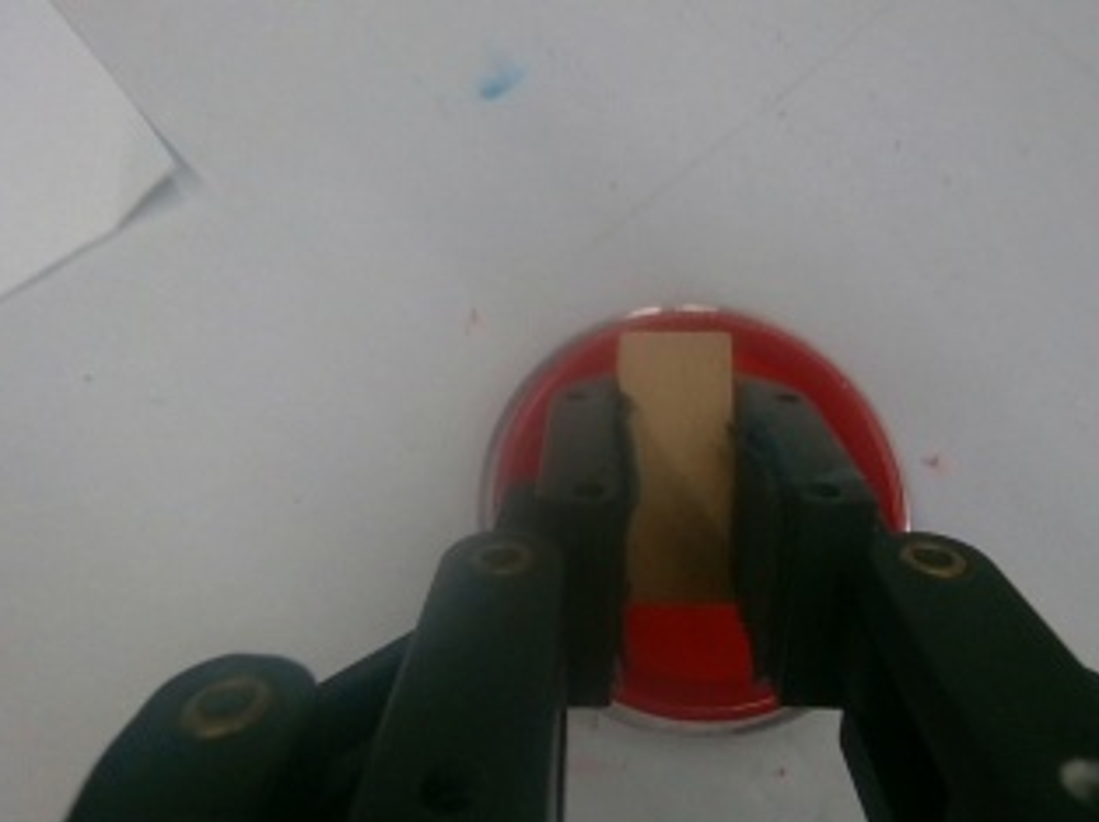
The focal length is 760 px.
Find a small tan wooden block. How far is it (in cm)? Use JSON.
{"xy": [677, 386], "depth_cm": 10.2}
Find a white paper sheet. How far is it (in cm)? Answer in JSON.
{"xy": [15, 148], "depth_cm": 16.4}
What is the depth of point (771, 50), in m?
0.187
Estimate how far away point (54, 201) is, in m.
0.161
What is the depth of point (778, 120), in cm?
18.2
